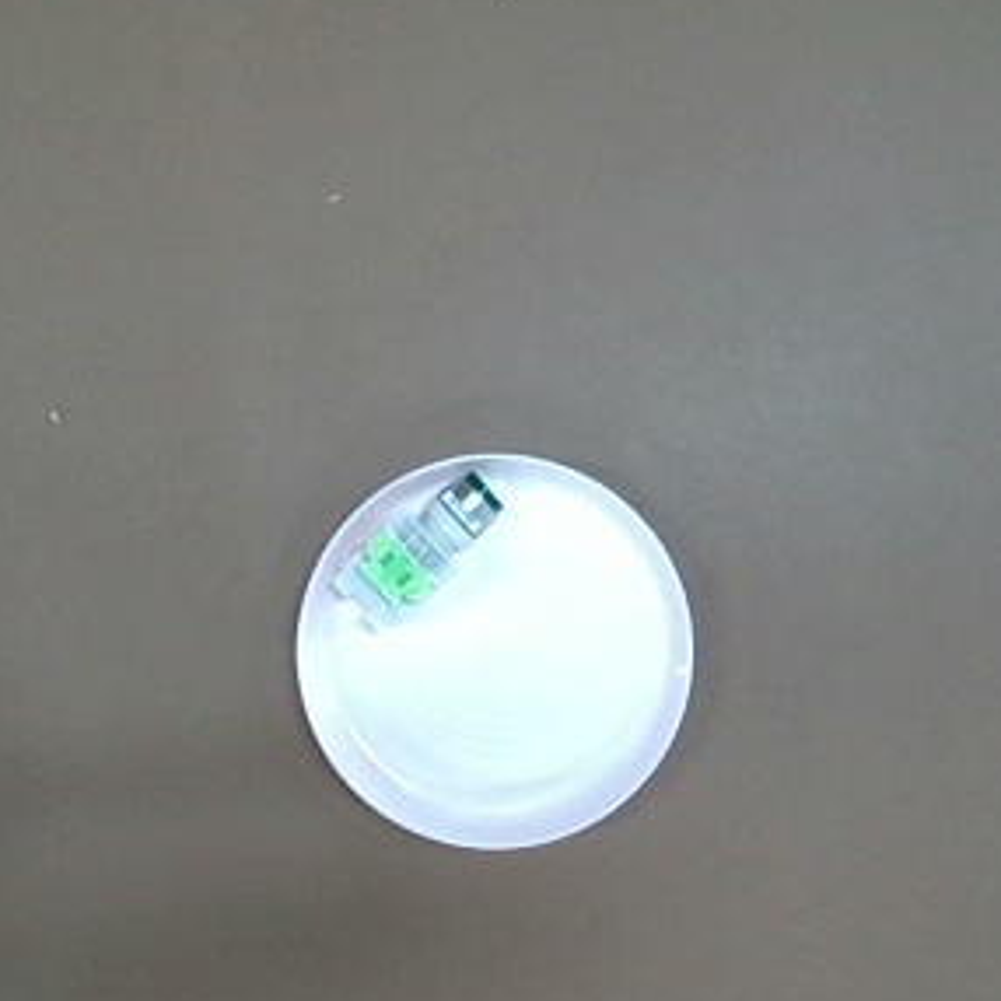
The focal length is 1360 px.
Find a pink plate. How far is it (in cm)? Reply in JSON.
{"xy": [509, 705], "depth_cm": 64.5}
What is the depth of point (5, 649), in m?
0.652
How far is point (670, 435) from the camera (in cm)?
63.8
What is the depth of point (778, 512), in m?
0.640
